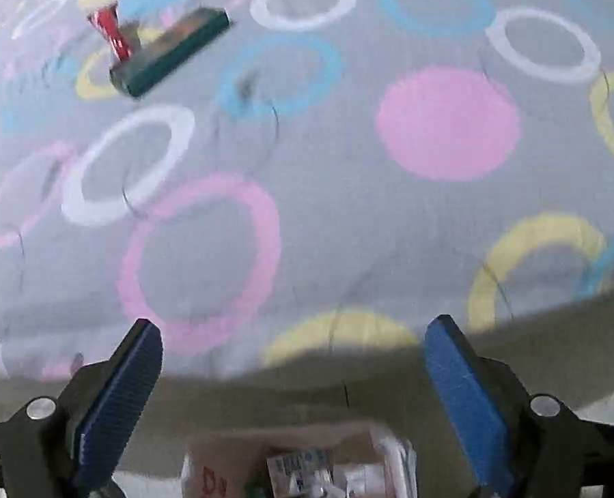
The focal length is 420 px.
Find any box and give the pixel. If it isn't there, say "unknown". (x=169, y=50)
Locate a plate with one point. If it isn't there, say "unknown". unknown
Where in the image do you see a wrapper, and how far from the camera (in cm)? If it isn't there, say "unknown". (x=111, y=33), 33.2 centimetres
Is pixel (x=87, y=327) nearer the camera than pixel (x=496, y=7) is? Yes
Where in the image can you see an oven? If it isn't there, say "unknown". unknown
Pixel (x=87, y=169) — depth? Along the camera's viewing axis, pixel (x=87, y=169) is 28.1 centimetres out.
